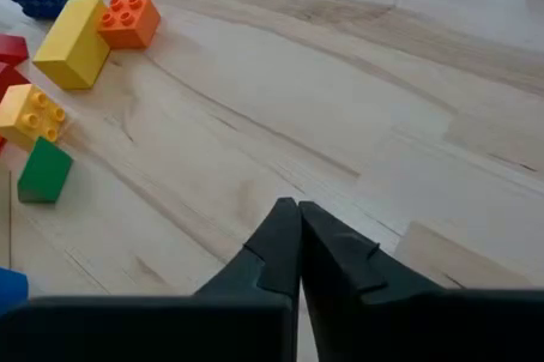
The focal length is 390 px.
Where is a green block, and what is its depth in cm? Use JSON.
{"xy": [47, 168], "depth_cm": 22.8}
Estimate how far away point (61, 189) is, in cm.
23.7
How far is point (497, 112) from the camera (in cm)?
19.2
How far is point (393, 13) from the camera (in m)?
0.240
